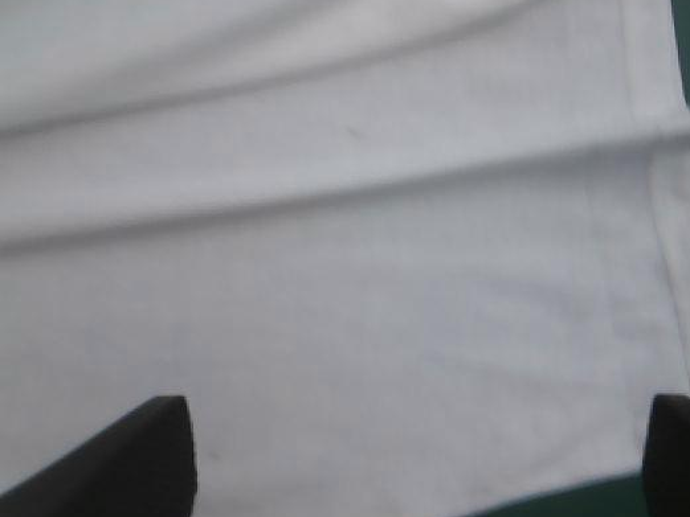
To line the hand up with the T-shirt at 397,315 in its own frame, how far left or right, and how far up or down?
0.9 cm to the left / 4.1 cm down

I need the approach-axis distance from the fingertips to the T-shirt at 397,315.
About 14.3 cm

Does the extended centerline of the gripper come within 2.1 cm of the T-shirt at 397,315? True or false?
False

